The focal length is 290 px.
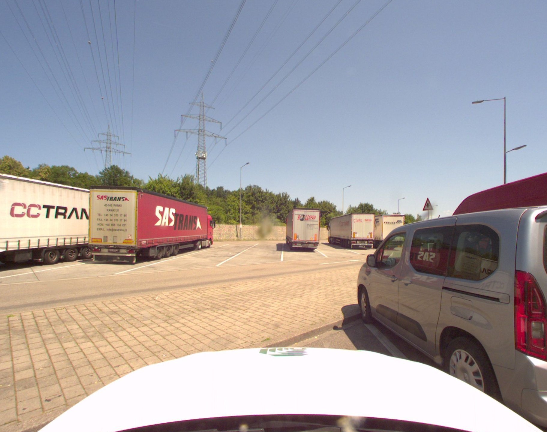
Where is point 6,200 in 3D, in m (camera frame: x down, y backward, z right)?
(-0.62, -12.42, -11.15)

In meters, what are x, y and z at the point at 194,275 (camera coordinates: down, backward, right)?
(2.35, -11.54, -3.15)

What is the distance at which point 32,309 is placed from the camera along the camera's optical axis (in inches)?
239

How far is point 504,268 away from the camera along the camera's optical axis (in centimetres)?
211

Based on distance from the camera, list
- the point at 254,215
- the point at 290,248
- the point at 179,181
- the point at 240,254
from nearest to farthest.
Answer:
1. the point at 240,254
2. the point at 290,248
3. the point at 179,181
4. the point at 254,215

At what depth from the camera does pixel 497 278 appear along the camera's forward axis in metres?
2.14

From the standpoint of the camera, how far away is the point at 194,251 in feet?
80.9

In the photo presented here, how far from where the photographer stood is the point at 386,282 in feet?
13.4

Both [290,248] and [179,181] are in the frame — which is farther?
[179,181]

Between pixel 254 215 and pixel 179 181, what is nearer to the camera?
pixel 179 181

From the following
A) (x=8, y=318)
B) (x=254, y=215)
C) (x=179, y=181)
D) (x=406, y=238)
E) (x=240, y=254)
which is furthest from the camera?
(x=254, y=215)

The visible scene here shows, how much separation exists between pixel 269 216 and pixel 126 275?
46.1 metres

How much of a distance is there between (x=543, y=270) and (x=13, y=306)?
8.89 m

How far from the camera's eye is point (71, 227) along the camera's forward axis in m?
16.0

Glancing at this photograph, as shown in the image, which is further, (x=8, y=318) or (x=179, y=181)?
(x=179, y=181)

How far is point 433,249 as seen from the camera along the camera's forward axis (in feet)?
9.91

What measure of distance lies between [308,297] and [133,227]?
1131 centimetres

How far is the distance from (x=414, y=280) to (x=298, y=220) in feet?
76.9

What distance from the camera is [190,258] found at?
19448 mm

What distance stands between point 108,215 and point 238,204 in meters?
37.2

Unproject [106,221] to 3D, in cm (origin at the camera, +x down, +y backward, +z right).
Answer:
(29, -1526, -866)

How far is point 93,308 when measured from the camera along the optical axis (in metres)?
5.61

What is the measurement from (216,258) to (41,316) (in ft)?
46.8
